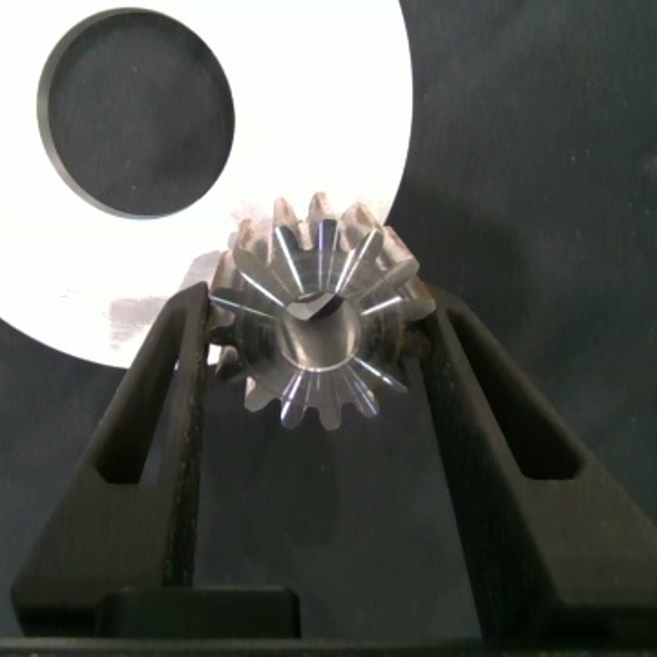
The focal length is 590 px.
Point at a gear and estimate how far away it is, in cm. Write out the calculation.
Location: (318, 294)
Edge pixels: (216, 275), (402, 345)
Span in pixels = sqrt((402 - 216)^2 + (345 - 275)^2) = 199 px
Physical span: about 3.7 cm
Depth = focal length * physical span / span in pixels = 590 * 3.7 / 199 = 11.0 cm
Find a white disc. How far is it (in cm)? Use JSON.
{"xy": [72, 267], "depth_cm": 16.4}
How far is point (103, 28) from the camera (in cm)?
15.1
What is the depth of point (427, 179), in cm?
15.7
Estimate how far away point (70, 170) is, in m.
0.163
